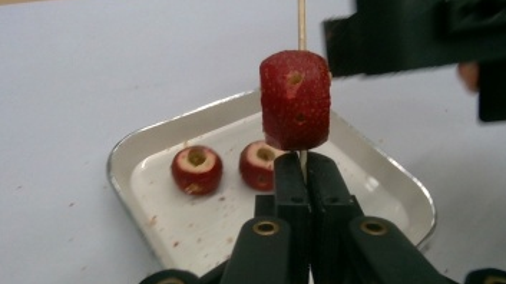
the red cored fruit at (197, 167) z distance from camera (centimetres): 17.3
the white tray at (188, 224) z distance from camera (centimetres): 16.8
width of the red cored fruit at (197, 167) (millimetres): 27
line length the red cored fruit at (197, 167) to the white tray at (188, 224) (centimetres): 3.2
